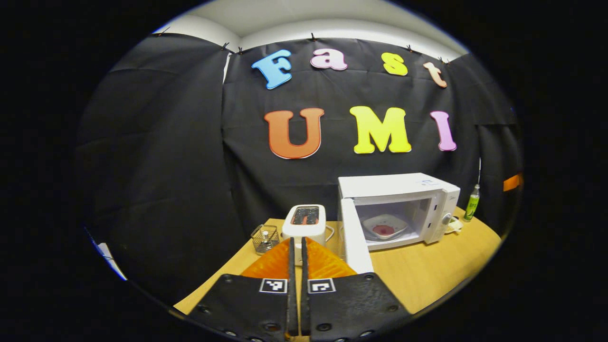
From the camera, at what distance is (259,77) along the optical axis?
2.290ft

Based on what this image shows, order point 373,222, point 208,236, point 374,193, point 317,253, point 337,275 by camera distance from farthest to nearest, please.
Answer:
point 208,236, point 373,222, point 374,193, point 317,253, point 337,275

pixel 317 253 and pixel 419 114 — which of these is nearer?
pixel 317 253

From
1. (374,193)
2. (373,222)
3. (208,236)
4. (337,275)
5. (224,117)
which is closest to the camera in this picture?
(337,275)

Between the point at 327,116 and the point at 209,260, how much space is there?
1.094 m

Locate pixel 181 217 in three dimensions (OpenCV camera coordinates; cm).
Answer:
(-56.3, 23.3, 51.0)

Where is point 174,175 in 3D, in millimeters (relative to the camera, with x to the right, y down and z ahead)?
(-570, 12, 497)

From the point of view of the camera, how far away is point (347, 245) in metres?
0.177

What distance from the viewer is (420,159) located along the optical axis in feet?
2.168

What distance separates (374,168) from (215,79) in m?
1.070

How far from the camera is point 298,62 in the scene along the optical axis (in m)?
0.669

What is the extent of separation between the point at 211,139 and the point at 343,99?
2.371 feet

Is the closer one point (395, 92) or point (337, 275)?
point (337, 275)

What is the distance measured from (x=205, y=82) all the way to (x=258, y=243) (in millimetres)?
925

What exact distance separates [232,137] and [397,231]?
906 millimetres

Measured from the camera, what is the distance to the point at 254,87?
71.0cm

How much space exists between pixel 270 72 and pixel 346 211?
0.902 m

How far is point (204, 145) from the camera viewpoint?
2.061 ft

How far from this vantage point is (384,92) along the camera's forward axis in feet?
2.147

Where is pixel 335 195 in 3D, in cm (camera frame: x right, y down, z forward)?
(16.2, 12.3, 73.3)

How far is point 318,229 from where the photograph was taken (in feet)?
1.188

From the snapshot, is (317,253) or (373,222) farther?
(373,222)

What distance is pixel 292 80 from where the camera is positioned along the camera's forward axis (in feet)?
2.278
